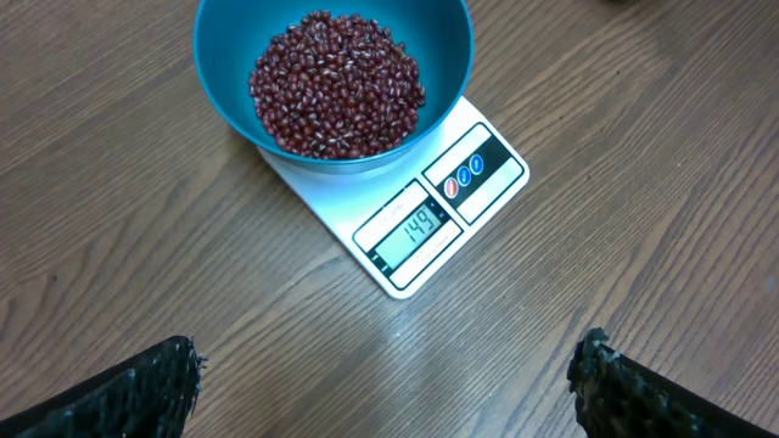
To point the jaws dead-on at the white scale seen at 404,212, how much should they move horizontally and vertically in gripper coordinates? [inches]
0.4 in right and 2.1 in down

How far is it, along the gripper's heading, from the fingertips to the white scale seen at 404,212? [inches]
approx. 7.8 in

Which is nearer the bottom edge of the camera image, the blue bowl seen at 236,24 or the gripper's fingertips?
the gripper's fingertips

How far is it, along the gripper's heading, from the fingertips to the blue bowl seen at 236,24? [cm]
approx. 22.3 cm

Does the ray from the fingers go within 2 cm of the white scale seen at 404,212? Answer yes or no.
no

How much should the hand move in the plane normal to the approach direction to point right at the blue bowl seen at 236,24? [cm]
10.4 cm left and 7.4 cm up

